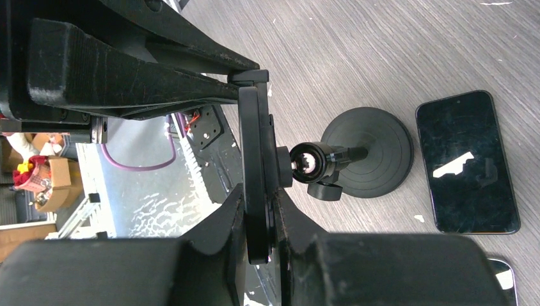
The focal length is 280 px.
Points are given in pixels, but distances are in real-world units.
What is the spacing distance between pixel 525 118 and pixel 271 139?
11.75 inches

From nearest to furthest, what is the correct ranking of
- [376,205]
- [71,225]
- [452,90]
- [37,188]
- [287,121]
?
1. [452,90]
2. [376,205]
3. [287,121]
4. [71,225]
5. [37,188]

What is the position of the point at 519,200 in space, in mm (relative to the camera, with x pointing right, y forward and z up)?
(245, 272, -46)

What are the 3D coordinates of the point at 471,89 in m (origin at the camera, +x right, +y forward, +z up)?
(0.217, 0.300, 0.069)

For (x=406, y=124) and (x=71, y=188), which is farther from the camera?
(x=71, y=188)

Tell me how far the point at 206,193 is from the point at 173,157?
0.124 metres

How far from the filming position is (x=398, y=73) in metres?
0.343

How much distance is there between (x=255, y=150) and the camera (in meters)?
0.100

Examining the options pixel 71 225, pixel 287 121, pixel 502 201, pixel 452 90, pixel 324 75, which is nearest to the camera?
pixel 502 201

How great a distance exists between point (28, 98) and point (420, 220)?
35.5 centimetres

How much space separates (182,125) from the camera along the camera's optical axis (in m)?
0.578

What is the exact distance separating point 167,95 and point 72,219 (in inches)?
36.24

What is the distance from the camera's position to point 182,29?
123 mm

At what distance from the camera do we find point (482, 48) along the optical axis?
297mm

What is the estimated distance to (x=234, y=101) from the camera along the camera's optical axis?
6.44 inches

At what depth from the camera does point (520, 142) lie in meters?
0.274

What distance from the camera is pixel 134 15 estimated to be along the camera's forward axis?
10.3 cm

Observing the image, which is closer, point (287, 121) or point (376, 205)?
point (376, 205)

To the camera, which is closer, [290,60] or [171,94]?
[171,94]

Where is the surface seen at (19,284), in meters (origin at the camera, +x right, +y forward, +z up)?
(-0.028, 0.030, -0.015)

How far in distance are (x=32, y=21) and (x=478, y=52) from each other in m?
0.373

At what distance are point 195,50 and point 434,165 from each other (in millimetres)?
289

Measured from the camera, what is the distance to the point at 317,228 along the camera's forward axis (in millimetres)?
87
